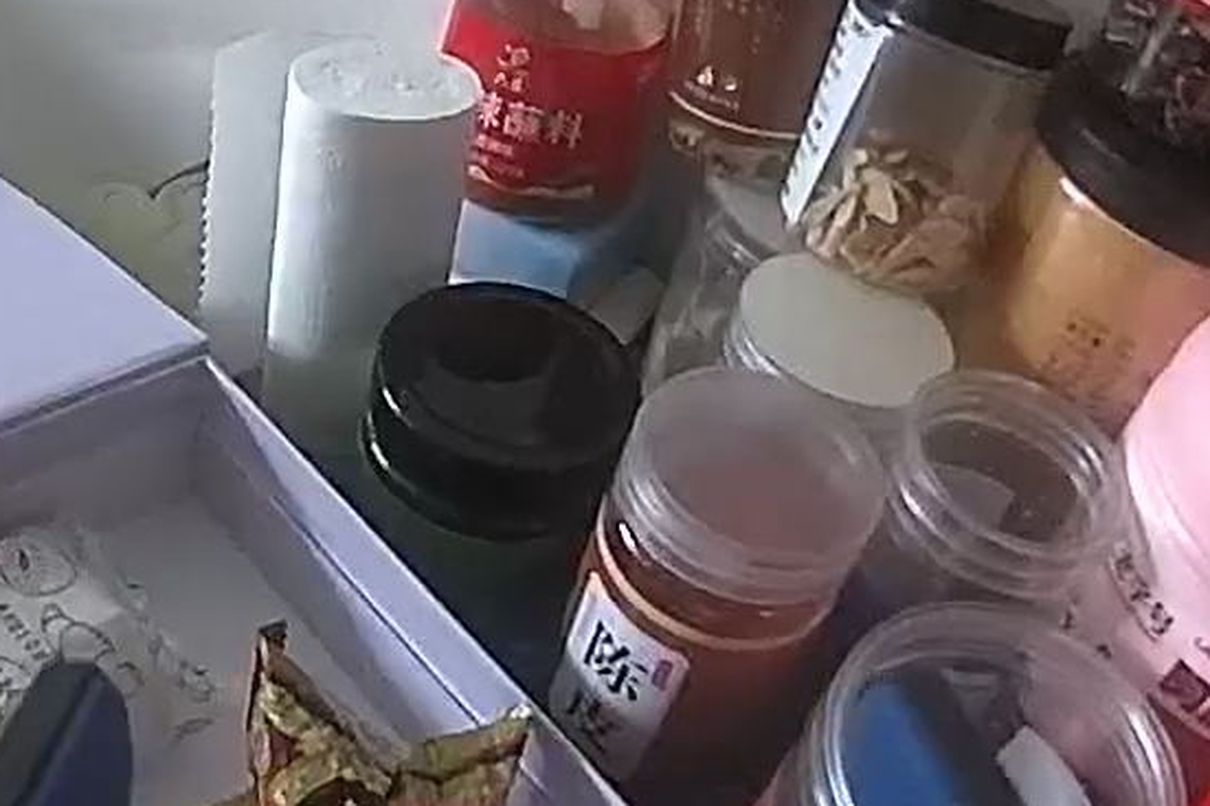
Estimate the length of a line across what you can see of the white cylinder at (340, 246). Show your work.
True span ≈ 5.1 cm
Edge pixels: (275, 236), (449, 263)
Span in the image = sqrt((449 - 275)^2 + (263 - 236)^2) = 176 px
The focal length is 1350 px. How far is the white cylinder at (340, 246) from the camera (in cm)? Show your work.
Depth = focal length * true span / span in the image = 1350 * 5.1 / 176 = 39.1 cm
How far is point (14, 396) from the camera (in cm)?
34.7
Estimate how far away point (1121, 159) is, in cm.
32.0
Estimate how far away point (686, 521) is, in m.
0.280
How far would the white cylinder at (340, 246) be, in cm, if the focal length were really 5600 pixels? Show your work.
Depth = focal length * true span / span in the image = 5600 * 5.1 / 176 = 162.3 cm
